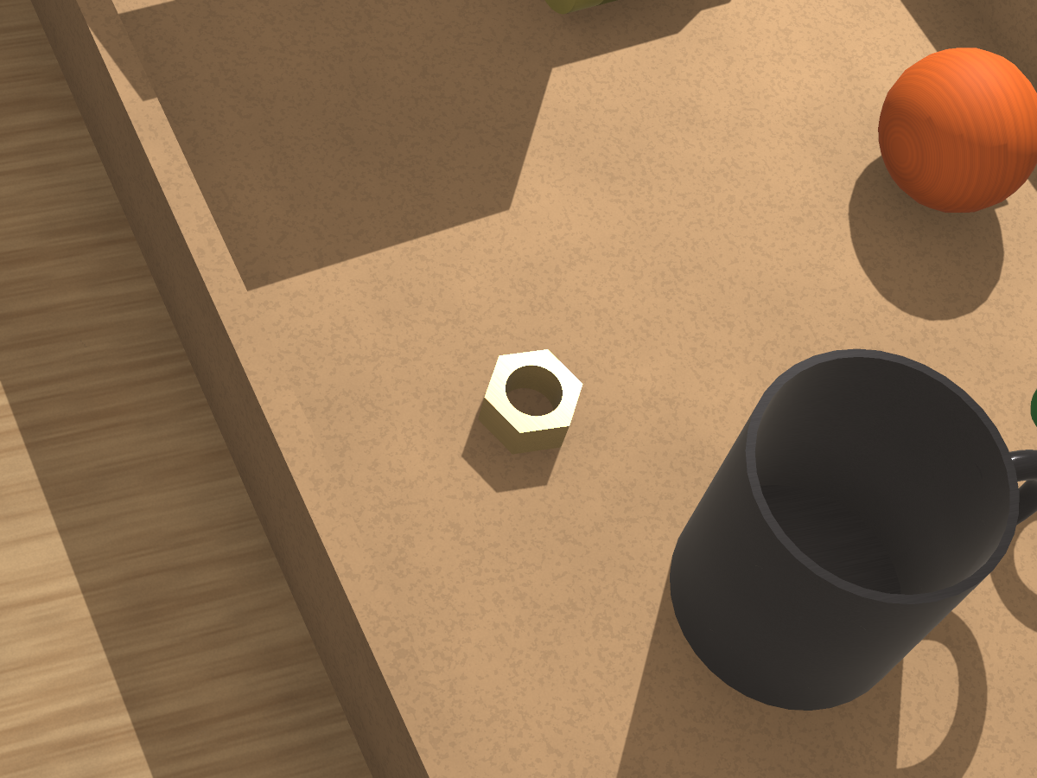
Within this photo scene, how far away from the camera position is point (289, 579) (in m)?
0.568

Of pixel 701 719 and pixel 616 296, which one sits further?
pixel 616 296

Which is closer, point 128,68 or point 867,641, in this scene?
point 867,641

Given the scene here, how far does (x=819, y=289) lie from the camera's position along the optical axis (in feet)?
2.188

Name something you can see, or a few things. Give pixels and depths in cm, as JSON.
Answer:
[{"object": "mug", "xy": [861, 511], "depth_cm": 61.0}]

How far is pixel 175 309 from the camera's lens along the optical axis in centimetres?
60.1

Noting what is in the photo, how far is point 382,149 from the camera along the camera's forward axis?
66.6 cm

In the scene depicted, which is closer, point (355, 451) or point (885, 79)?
point (355, 451)

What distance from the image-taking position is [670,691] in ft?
1.881

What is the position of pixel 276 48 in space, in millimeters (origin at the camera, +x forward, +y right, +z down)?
(682, -99, -138)

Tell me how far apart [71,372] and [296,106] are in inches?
5.76

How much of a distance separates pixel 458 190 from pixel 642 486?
0.143 m

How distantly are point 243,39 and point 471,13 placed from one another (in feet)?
0.319

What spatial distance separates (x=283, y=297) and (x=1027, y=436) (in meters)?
0.290

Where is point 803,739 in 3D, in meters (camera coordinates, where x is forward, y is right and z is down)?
(0.572, 0.097, 0.120)

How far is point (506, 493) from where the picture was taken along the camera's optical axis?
600mm

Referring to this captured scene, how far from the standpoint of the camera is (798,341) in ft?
2.143

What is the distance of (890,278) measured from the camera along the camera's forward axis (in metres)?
0.675
